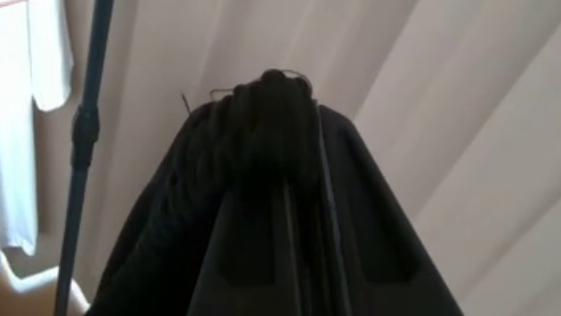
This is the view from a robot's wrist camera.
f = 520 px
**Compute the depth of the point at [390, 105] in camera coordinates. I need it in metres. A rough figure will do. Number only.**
0.82

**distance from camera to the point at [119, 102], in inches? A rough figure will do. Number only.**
35

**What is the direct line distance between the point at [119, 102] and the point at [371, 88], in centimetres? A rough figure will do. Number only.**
42

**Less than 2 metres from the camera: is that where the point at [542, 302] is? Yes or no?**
Yes

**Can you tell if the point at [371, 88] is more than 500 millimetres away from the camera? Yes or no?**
Yes

